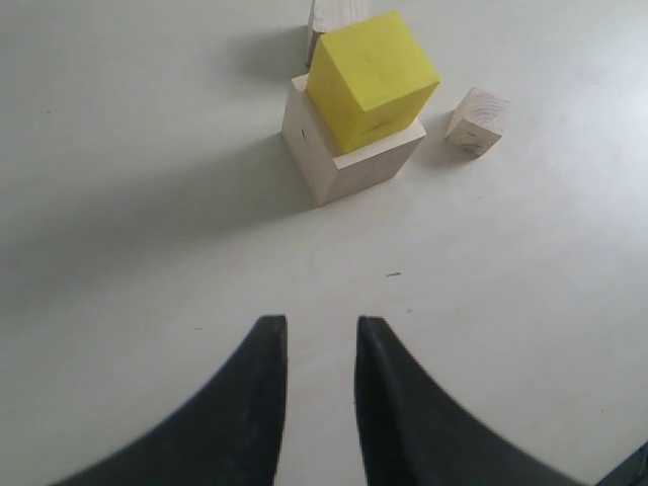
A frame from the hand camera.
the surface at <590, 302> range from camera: 17.4 inches.
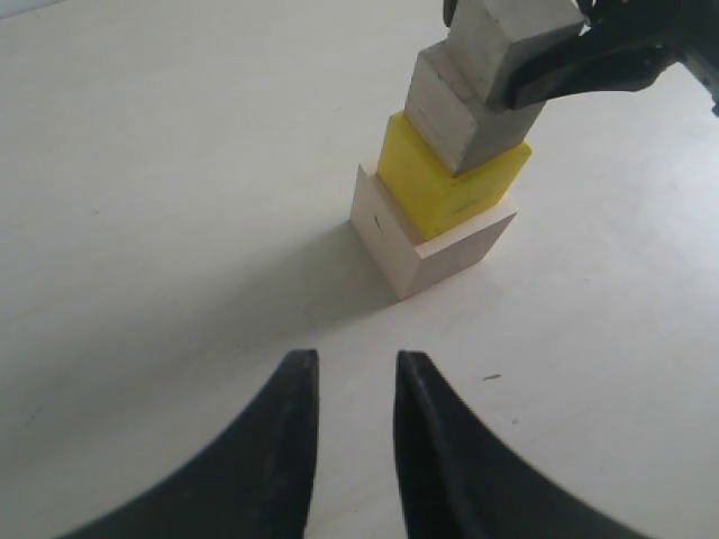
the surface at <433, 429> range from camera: 3.6 inches.
